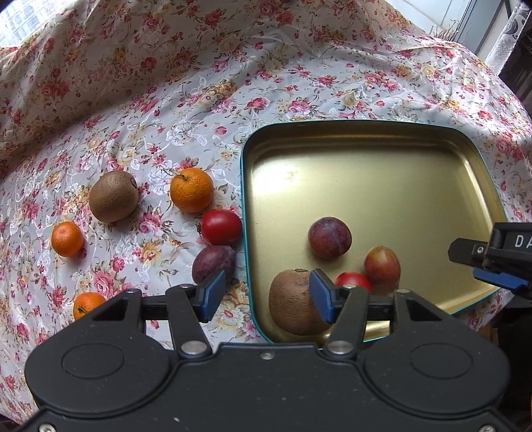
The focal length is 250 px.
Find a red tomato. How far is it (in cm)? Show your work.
Pixel: (220, 227)
Endpoints: (199, 225), (242, 229)
Size in pixels = √((242 − 199)² + (229 − 225)²) = 43 px
Real size ≈ 3.7 cm
Depth = focal length × real size / size in pixels = 250 × 3.7 / 43 = 21.5 cm
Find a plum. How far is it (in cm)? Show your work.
Pixel: (329, 236)
Endpoints: (310, 247), (348, 228)
Size in pixels = √((348 − 310)² + (247 − 228)²) = 42 px
Real size ≈ 3.6 cm
Depth = focal length × real size / size in pixels = 250 × 3.6 / 42 = 21.4 cm
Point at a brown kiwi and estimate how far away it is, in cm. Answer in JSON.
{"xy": [292, 309], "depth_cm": 16.4}
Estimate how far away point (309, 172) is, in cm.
25.2
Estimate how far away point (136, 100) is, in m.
0.309
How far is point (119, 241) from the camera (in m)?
0.227
